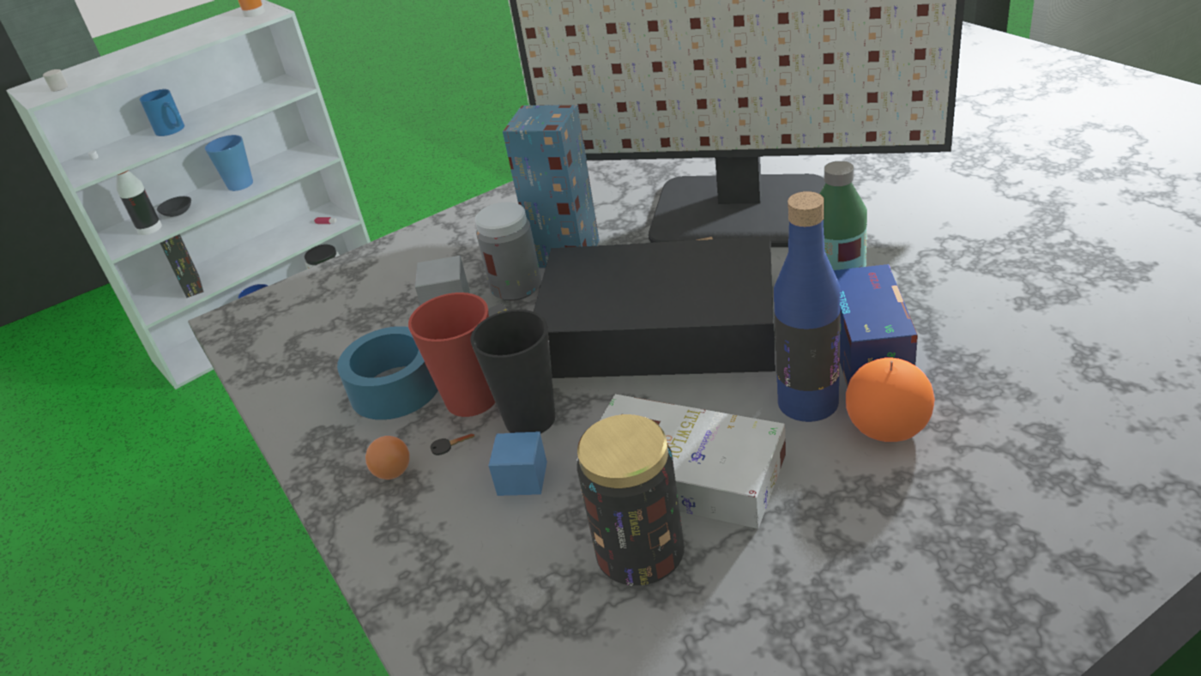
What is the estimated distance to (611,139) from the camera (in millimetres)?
1246

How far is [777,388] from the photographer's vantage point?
0.964 meters

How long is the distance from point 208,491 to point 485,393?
1233mm

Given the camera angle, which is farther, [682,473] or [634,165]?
[634,165]

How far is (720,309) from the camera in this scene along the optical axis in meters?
1.010

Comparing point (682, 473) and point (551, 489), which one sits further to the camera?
point (551, 489)

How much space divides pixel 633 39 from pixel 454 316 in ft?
1.329

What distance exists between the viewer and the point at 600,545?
0.808m

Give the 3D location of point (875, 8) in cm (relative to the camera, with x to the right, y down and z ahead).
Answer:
(30.3, -36.4, 107.6)

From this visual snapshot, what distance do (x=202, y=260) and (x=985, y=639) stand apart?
2.128m

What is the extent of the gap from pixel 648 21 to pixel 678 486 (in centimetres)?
57.2

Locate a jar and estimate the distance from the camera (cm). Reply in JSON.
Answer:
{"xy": [508, 250], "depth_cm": 113.9}

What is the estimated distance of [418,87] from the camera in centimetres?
358.4

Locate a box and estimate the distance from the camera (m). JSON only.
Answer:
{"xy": [660, 308], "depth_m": 1.026}

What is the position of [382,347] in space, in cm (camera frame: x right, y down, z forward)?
(-24.5, 1.1, 109.5)

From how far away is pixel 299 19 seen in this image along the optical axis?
4429 mm

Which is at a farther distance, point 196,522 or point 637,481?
point 196,522

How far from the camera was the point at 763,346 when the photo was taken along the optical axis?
999 millimetres

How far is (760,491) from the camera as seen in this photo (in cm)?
84.2
